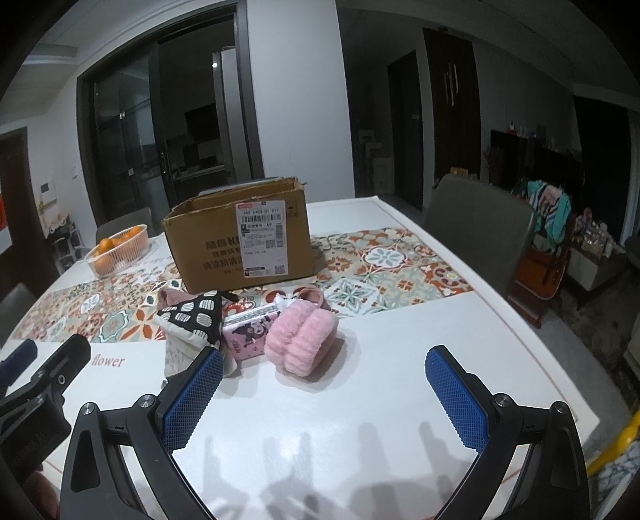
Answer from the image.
Measured in 3D, the distance from the open cardboard box at (240, 244) to the dusty-pink knit cloth at (170, 298) is 13.8 centimeters.
Checking the open cardboard box at (240, 244) against the pink tissue pack at (250, 334), the farther from the camera turns out to be the open cardboard box.
For the spot at pixel (421, 170) versus the black-and-white patterned oven mitt at (196, 320), the deeper object is the spot at pixel (421, 170).
The actual distance between the spot at pixel (421, 170) and the pink tissue pack at (250, 334) is close to 302.6 centimeters.
The front-to-back separation from the dusty-pink knit cloth at (170, 298) back to the spot at pixel (168, 276) is 16.9 centimeters.
